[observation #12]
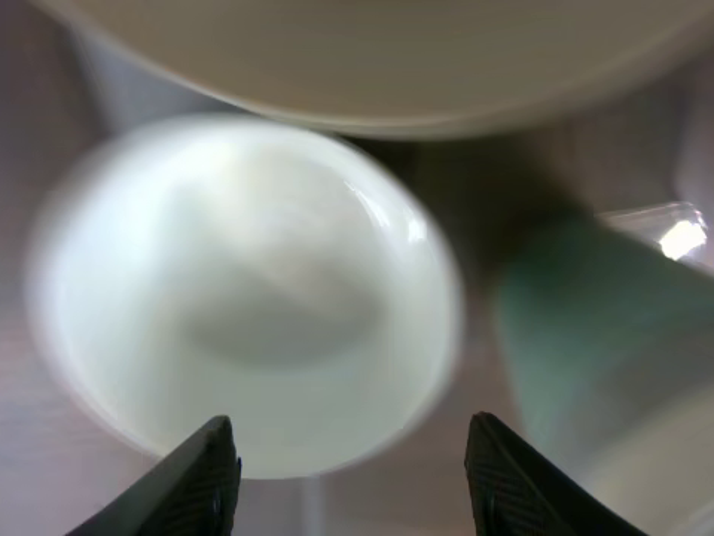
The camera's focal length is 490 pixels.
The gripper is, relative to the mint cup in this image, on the left.
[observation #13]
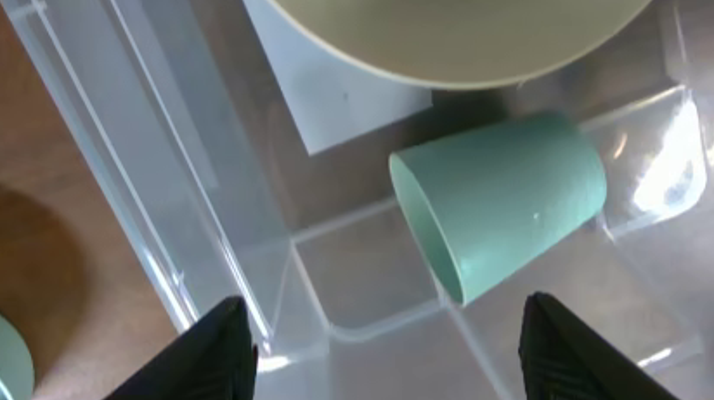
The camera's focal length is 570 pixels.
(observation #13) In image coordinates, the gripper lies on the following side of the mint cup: left.
